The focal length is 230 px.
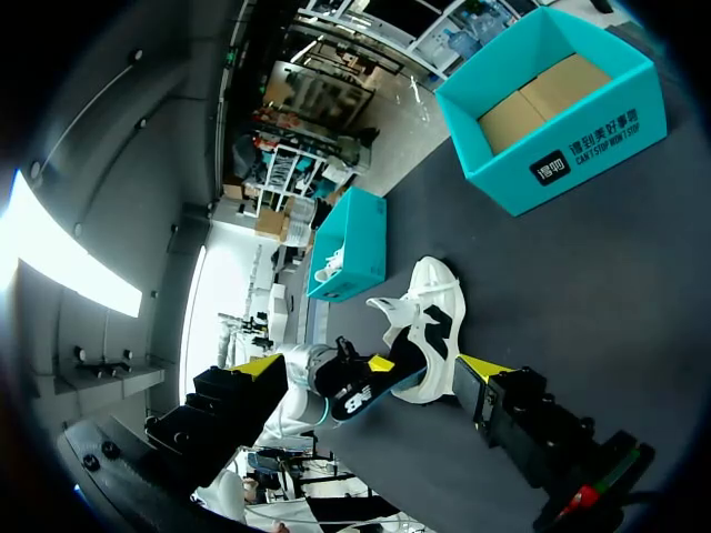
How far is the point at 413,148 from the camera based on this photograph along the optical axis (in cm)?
228.4

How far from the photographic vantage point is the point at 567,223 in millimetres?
252

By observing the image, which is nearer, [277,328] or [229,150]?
[277,328]

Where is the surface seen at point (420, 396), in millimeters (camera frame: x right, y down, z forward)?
(82, 205, 343)

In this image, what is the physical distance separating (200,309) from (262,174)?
2968mm

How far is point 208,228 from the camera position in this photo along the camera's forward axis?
4.273 m

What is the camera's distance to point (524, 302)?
303 millimetres

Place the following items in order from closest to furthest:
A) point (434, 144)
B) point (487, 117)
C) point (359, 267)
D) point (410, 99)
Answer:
point (487, 117)
point (359, 267)
point (434, 144)
point (410, 99)

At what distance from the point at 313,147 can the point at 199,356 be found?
4.438 m

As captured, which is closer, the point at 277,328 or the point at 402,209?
the point at 402,209

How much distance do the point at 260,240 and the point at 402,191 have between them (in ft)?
15.579

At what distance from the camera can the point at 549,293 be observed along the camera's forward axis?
0.268 meters

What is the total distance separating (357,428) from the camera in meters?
0.634

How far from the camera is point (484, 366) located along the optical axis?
0.280ft

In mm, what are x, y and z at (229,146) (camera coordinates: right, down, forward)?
(-2775, -2504, 3460)

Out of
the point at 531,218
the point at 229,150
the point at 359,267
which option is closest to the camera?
the point at 531,218

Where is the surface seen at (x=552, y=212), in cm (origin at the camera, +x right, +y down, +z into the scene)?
(28.6, -9.6, 27.7)

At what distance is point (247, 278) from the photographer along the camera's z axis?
4436mm

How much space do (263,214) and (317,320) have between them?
2131 mm

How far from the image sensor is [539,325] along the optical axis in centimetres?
27.2

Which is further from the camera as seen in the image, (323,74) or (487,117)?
(323,74)

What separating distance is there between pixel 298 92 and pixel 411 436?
19.477 ft

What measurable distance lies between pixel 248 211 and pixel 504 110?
17.915 feet
